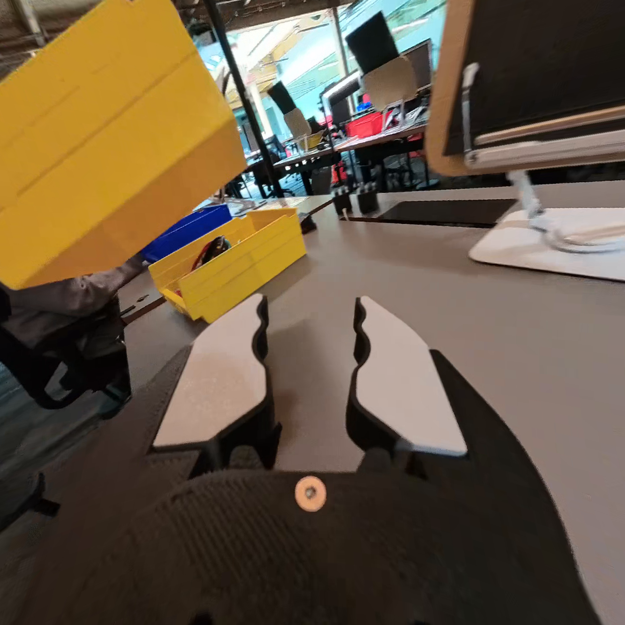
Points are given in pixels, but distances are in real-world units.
What is the distance between pixel (x=22, y=319) and pixel (x=589, y=204), measured point to point? approximately 137.6 centimeters
Pick the farther one: pixel (x=102, y=13) or pixel (x=409, y=142). pixel (x=409, y=142)
Determine whether pixel (x=22, y=319) is positioned at a distance of less than 40 centimeters from the camera. (yes/no) no
I'm wondering how far pixel (x=240, y=291) is from pixel (x=102, y=13). approximately 36.4 centimeters
